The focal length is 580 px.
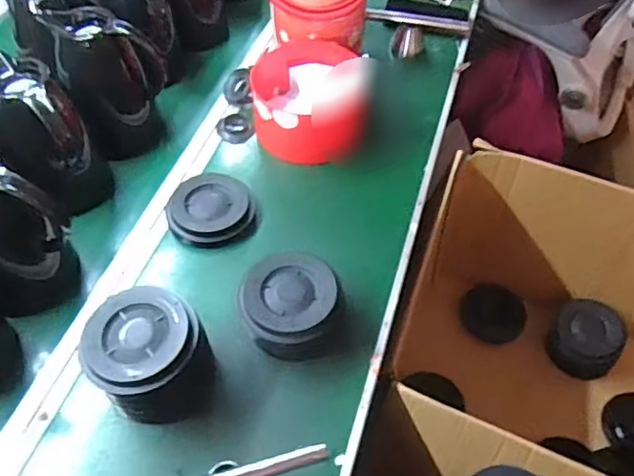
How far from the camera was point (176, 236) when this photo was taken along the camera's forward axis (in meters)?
0.81

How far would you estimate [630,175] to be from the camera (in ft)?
4.99

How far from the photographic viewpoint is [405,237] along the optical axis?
2.660ft

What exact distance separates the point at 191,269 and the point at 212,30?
0.51 m

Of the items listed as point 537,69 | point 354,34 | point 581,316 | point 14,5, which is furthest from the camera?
point 537,69

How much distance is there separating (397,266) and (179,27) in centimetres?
59.6

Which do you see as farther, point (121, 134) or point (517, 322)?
point (517, 322)

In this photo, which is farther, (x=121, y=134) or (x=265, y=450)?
(x=121, y=134)

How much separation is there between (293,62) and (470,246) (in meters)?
0.51

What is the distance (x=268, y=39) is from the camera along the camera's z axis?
1073mm

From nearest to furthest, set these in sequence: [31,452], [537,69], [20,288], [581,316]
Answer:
[31,452] < [20,288] < [581,316] < [537,69]

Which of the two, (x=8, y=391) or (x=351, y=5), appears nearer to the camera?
(x=8, y=391)

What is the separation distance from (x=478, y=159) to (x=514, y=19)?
482mm

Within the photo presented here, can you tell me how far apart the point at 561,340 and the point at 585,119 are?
1.859 feet

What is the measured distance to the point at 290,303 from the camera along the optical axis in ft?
2.22

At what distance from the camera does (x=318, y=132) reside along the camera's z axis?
0.91m

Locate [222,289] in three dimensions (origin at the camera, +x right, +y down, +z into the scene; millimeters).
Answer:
(-125, 68, 775)

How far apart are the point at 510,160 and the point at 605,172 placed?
29.15 inches

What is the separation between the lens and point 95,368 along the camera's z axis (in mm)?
587

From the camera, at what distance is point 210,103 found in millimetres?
973

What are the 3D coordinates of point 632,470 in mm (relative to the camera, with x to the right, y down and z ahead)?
(518, 382, 954)

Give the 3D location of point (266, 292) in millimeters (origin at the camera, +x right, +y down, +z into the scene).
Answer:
(-59, 63, 684)

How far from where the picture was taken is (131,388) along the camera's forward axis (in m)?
0.58
